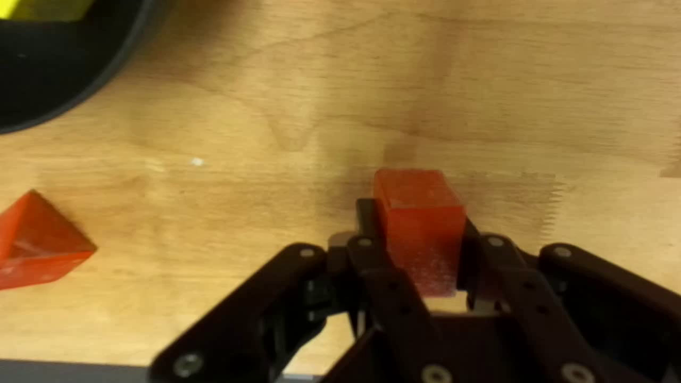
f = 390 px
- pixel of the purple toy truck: not in this picture
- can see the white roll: NO
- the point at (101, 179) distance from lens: 20 centimeters
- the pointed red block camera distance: 19 centimeters
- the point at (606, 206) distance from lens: 20 centimeters
